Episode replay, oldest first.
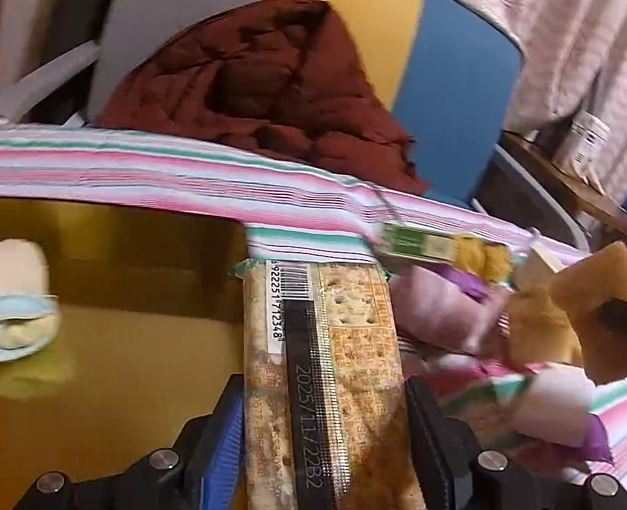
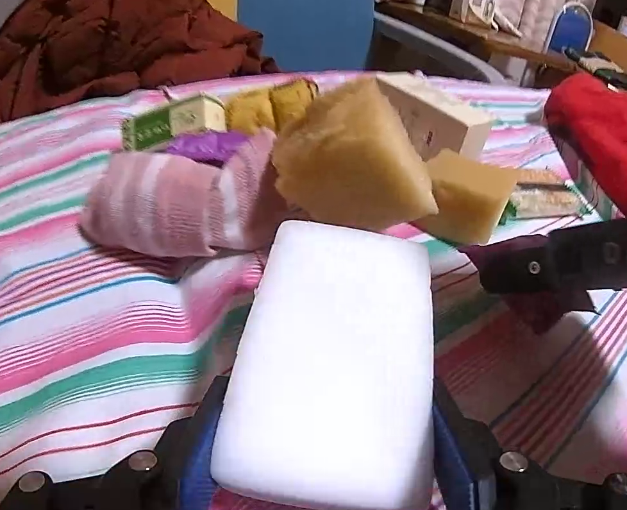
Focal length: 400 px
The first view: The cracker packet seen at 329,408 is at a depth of 4 inches.
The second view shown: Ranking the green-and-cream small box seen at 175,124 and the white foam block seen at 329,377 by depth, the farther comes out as the green-and-cream small box.
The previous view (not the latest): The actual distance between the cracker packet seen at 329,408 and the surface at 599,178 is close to 72 inches.
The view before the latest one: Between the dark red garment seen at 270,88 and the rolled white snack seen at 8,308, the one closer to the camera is the rolled white snack.
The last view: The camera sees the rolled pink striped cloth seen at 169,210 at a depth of 7 inches.
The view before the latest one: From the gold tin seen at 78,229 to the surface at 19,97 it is 18 inches.
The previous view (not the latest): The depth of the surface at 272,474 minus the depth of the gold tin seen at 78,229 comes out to -6 inches.
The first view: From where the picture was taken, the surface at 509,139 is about 49 inches away.
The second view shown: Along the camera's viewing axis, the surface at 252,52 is 27 inches out.
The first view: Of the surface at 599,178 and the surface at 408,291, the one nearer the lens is the surface at 408,291.
